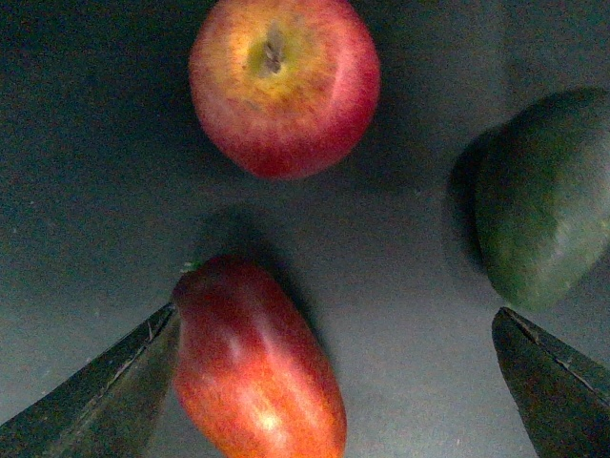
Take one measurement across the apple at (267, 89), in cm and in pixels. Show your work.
Real span ≈ 7.4 cm
Endpoints: (191, 89), (379, 89)
Apparent span = 379 - 191 = 188 px
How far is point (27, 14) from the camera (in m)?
0.201
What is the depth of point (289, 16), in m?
0.131
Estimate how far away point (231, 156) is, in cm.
15.3
